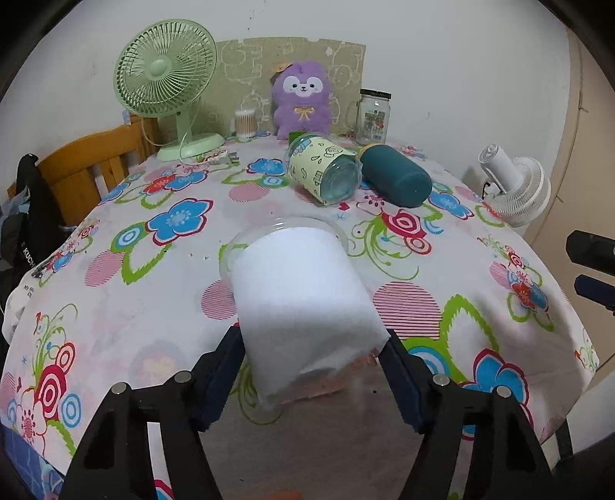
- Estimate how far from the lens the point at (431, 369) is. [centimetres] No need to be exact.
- The depth is 13 centimetres.
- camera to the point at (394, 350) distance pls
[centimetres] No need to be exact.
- About 9 centimetres from the camera.
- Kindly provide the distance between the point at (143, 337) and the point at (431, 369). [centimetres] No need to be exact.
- I'd say 20 centimetres.
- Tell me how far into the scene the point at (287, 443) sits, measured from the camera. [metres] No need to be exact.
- It's roughly 0.10 metres from the lens.
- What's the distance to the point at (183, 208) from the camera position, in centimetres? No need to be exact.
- Close to 26 centimetres.
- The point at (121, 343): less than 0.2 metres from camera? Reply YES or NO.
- YES
